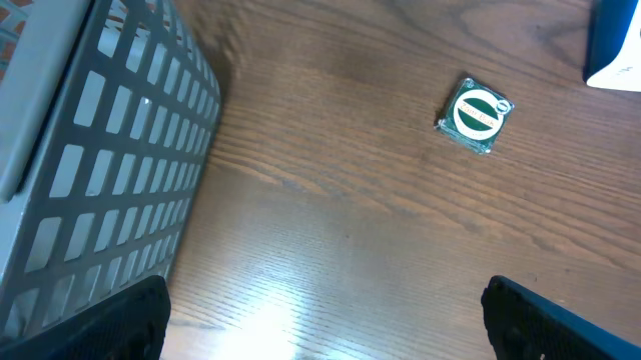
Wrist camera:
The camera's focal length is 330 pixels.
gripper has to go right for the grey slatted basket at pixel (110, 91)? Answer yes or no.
No
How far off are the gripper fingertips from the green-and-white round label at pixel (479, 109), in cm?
33.4 cm
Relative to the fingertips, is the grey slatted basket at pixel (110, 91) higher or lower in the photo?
Higher
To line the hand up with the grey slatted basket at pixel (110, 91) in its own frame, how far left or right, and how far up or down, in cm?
Left by 11.1 cm, up by 4.0 cm
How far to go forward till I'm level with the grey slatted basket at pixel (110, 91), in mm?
101 mm
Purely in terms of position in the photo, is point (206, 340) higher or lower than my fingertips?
Lower
